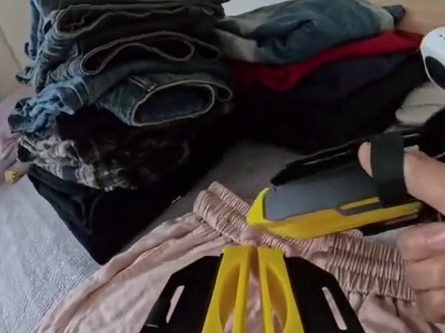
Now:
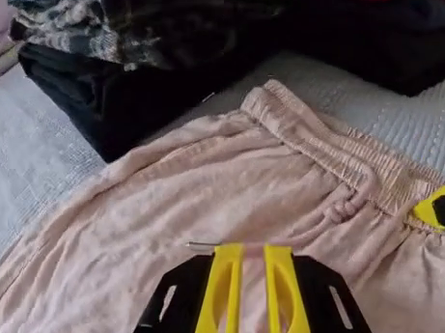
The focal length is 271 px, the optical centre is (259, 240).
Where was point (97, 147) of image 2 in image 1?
[92, 254]
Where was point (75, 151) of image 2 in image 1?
[79, 255]
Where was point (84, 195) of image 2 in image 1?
[81, 294]
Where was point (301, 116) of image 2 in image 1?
[234, 207]
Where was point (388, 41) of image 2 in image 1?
[314, 115]
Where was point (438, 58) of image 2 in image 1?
[372, 112]
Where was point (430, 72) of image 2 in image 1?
[366, 128]
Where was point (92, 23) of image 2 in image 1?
[73, 159]
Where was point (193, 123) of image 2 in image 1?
[157, 228]
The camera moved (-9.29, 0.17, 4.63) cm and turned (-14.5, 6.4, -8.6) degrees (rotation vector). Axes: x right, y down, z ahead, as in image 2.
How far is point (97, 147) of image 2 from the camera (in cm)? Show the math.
In image 1: (92, 254)
Lens distortion: too large to triangulate
Depth ≈ 27.0 cm
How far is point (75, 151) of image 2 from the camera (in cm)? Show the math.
In image 1: (79, 255)
Lens distortion: too large to triangulate
Depth ≈ 32.0 cm
